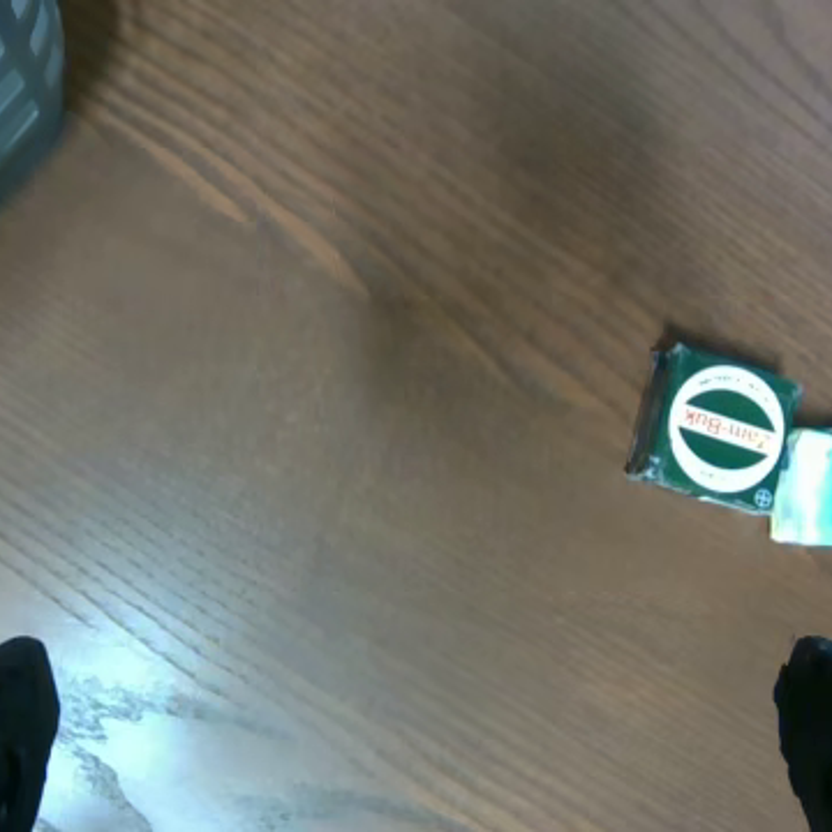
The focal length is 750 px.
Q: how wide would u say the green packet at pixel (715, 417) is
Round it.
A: 6 centimetres
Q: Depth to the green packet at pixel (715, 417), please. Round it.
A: 33 centimetres
